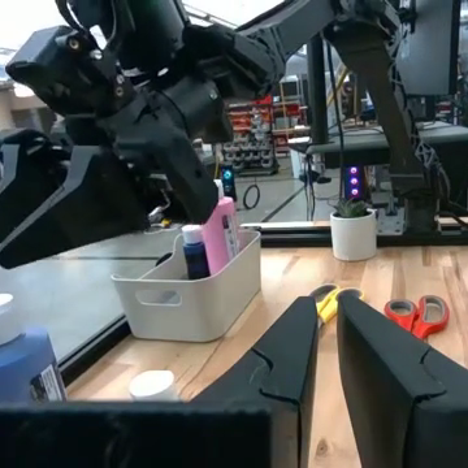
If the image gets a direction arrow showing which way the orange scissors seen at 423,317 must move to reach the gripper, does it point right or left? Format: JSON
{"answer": "left"}
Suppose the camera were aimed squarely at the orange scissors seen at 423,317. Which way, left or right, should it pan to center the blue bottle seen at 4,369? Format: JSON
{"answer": "left"}
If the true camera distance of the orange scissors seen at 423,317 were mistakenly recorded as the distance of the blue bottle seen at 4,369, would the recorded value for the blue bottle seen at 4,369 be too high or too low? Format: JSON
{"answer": "too high"}
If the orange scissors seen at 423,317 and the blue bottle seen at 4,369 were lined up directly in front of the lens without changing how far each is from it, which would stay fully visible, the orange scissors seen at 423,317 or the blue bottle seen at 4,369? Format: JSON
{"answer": "the blue bottle"}
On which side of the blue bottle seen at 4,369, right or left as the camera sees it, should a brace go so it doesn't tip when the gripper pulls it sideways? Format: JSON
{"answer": "right"}
